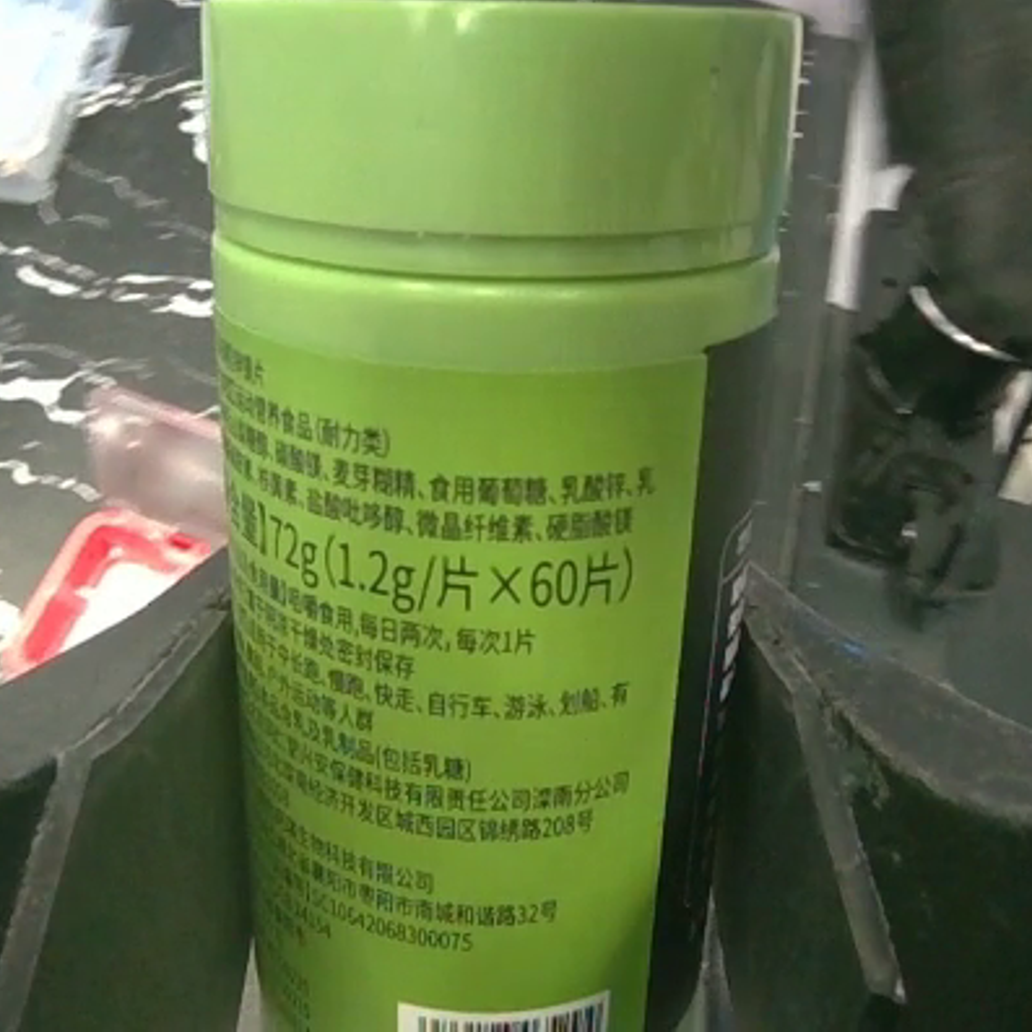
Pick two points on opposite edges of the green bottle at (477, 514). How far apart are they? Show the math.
Actual size ≈ 4.4 cm
Edges: (230, 514), (749, 514)
Apparent size = 749 - 230 = 519 px
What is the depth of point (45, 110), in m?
0.474
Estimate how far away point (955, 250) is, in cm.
6.1
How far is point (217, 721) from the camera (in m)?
0.105
